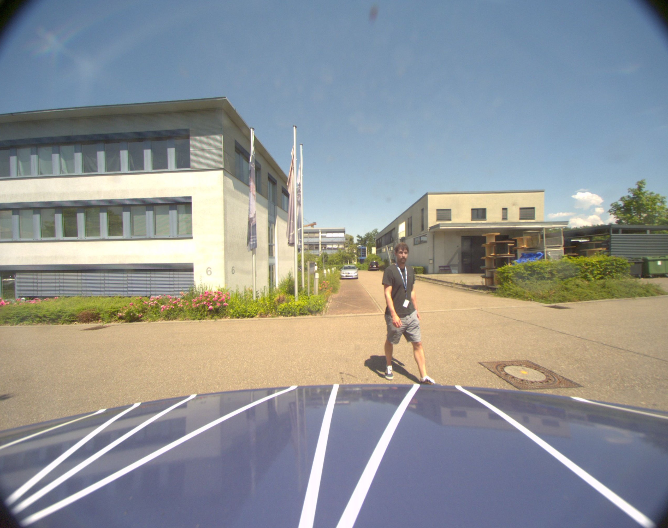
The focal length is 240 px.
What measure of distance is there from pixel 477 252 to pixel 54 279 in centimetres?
3374

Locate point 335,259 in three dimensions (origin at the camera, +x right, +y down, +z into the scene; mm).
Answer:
(317, -814, 48928)

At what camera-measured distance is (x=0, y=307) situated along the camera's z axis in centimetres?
905

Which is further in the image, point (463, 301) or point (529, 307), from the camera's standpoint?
point (463, 301)

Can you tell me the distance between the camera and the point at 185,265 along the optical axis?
1154 centimetres

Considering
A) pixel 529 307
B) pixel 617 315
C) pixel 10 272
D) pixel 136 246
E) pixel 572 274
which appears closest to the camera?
pixel 617 315

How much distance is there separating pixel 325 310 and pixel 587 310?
8.23 m

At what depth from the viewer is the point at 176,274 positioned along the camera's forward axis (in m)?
11.7

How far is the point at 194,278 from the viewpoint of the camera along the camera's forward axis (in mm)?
11514

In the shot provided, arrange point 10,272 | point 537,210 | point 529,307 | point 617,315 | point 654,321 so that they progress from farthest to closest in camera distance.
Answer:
point 537,210 → point 10,272 → point 529,307 → point 617,315 → point 654,321

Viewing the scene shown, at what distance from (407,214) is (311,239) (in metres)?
29.7

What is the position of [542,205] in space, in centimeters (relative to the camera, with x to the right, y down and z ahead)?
(2263, -635, 2566)

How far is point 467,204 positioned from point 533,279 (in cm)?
1908

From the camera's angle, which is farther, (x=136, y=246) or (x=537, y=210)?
(x=537, y=210)

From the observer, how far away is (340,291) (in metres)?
14.2

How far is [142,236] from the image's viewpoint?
1202cm

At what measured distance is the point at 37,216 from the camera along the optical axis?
1249 centimetres

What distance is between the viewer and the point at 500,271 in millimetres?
10196

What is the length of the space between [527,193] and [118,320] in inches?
1359

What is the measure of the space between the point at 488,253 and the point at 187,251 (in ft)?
49.4

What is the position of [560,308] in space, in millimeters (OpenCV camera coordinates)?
(7339, 1442, 7604)

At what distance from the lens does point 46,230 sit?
1282 centimetres

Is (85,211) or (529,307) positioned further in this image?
(85,211)
